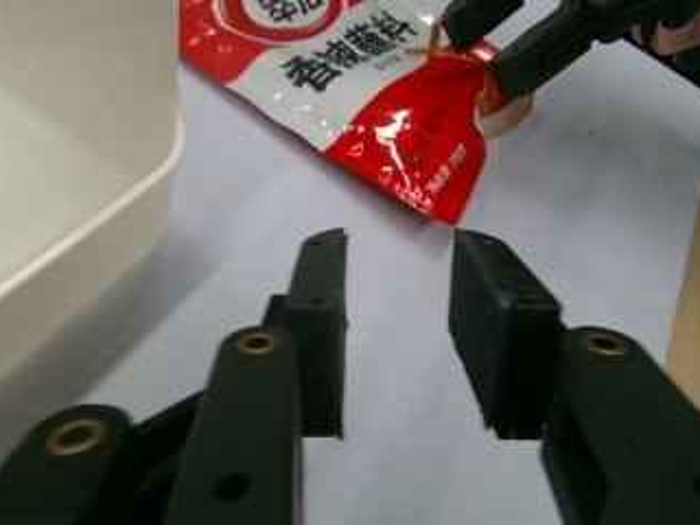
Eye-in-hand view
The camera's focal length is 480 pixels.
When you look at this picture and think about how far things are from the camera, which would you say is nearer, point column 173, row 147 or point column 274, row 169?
Point column 173, row 147
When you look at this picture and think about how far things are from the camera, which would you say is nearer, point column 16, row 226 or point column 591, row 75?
Point column 16, row 226
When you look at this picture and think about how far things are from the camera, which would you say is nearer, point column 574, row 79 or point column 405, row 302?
Point column 405, row 302
